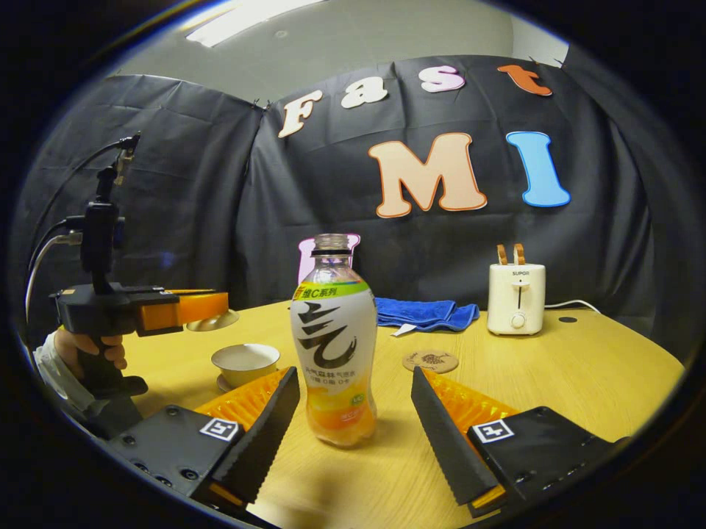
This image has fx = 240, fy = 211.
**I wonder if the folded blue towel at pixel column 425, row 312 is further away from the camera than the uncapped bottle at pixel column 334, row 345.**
yep

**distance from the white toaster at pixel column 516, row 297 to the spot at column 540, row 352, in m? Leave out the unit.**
0.138

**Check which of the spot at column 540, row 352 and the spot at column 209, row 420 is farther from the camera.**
spot at column 540, row 352

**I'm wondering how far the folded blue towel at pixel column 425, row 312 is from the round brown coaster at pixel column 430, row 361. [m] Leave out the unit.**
0.267

